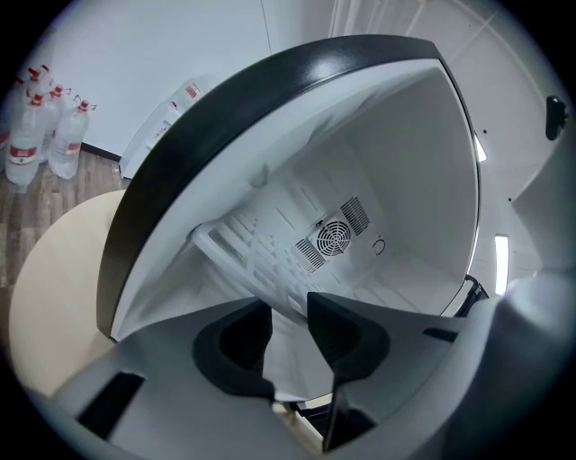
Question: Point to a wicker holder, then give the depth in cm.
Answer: wicker holder not visible

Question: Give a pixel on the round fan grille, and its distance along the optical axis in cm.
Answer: x=331, y=241, 29.5cm

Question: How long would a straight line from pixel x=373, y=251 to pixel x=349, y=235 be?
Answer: 9.8cm

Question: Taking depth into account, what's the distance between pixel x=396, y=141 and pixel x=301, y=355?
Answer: 47.4cm

